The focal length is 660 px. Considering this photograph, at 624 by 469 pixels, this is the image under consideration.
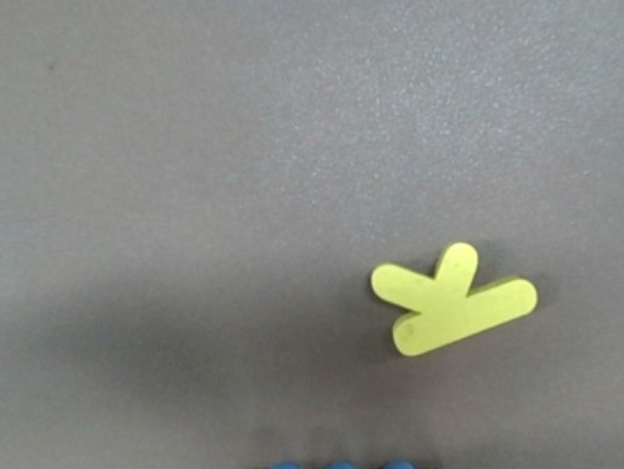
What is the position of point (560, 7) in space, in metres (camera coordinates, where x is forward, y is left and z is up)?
(0.143, -0.056, 0.051)

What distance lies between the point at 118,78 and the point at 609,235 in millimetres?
117

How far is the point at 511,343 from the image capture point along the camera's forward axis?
0.15 meters

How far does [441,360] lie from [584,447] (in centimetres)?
4.1

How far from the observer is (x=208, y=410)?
0.503ft

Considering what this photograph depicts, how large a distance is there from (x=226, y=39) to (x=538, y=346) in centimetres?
9.9

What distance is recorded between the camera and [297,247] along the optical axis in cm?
15.0

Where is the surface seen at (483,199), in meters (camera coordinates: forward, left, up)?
(0.146, -0.039, 0.008)

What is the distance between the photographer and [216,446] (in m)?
0.15

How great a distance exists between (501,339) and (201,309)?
0.07 metres

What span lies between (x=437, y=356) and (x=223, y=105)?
0.246ft

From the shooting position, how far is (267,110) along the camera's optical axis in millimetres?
150

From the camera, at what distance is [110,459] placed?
156mm

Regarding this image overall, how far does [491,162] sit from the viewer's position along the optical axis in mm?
146

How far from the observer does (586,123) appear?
0.14 m

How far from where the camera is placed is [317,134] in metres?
0.15

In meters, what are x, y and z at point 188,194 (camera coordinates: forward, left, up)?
(0.152, 0.028, 0.009)

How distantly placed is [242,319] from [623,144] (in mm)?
96
